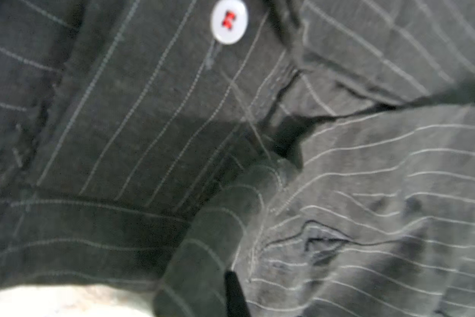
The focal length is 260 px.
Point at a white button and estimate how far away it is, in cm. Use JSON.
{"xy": [230, 19], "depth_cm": 8.2}
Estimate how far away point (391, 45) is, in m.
0.102
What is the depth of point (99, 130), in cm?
7.9
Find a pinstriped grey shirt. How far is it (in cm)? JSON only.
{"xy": [352, 158], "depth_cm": 12.1}
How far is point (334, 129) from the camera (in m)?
0.111
